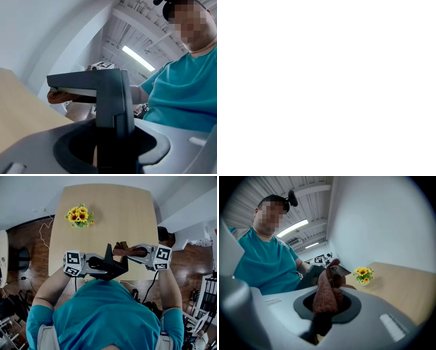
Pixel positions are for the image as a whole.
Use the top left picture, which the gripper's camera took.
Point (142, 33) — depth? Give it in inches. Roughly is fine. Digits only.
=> 69
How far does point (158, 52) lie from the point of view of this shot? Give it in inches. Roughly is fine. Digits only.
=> 80
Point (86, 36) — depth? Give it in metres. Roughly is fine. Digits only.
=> 1.10
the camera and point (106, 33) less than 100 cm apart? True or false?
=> false
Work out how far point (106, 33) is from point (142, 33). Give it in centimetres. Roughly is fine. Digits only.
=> 130
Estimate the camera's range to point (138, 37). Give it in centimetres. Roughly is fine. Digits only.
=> 193
